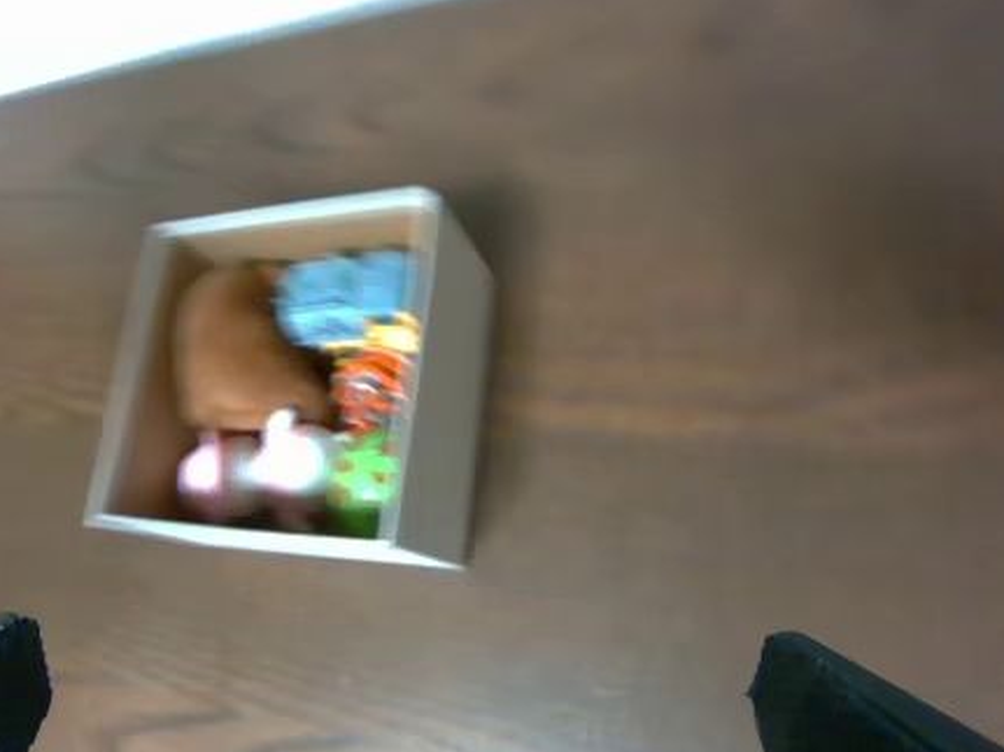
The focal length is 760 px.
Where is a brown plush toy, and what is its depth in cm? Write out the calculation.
Pixel: (248, 376)
Endpoints: (240, 267), (257, 429)
Size in pixels = √((257 - 240)² + (429 - 267)²) = 163 px
Real size ≈ 10.1 cm
Distance from the camera = focal length · real size / size in pixels = 760 · 10.1 / 163 = 47.1 cm
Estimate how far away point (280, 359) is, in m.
0.448
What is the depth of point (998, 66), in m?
0.395
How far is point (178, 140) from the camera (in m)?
0.643
